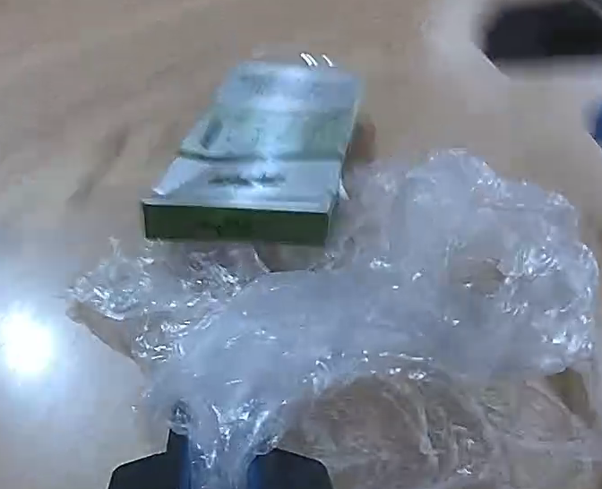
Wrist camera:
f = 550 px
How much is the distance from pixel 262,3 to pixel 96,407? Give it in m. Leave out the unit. 0.244
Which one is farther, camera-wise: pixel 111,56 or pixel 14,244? pixel 111,56
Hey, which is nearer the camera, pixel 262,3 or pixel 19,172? pixel 19,172
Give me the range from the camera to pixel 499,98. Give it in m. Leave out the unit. 0.276
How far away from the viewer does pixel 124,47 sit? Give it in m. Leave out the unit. 0.252
